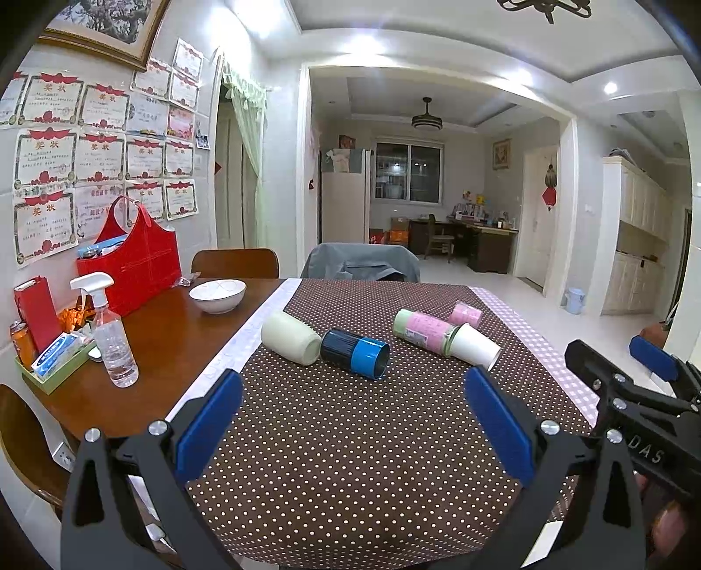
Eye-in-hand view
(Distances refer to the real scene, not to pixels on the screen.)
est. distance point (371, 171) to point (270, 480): 5.20 m
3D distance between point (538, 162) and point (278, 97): 3.66 m
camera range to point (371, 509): 0.22 m
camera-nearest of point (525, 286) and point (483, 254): point (525, 286)
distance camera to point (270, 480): 0.25 m
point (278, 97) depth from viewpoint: 2.03 m
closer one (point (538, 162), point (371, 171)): point (538, 162)
